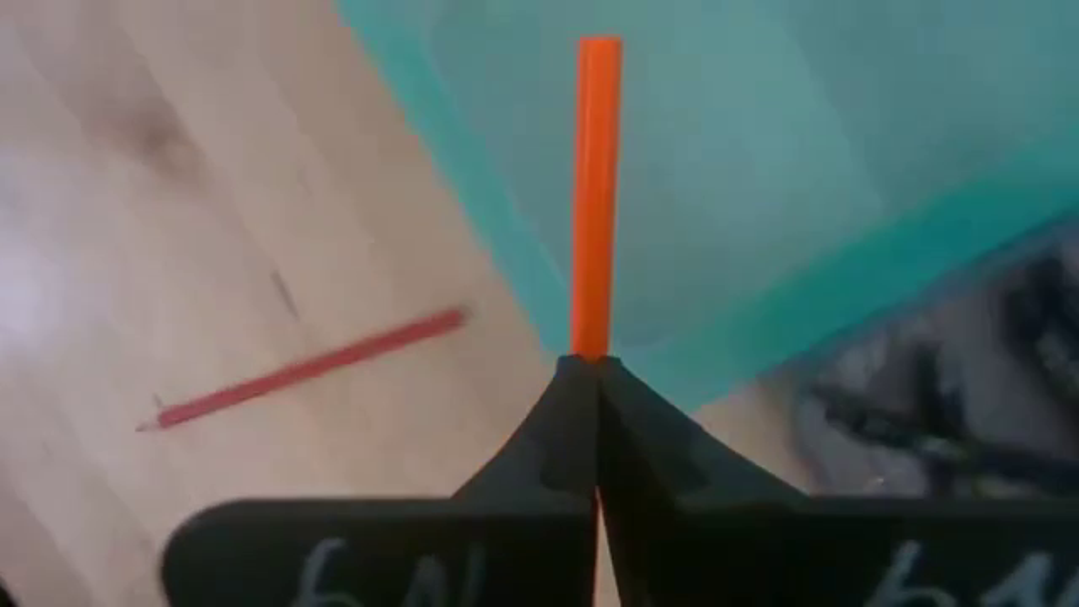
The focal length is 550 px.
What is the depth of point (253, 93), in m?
0.24
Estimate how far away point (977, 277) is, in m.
0.21
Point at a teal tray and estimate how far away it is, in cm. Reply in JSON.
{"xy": [810, 152], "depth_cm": 21.4}
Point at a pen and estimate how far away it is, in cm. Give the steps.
Location: (594, 186)
Edges: (588, 356), (600, 38)
Size in pixels = √((600 − 588)² + (356 − 38)²) = 318 px
Physical size ≈ 5.7 cm
Depth = focal length × physical size ÷ size in pixels = 550 × 5.7 ÷ 318 = 9.9 cm
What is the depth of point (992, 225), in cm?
20.8
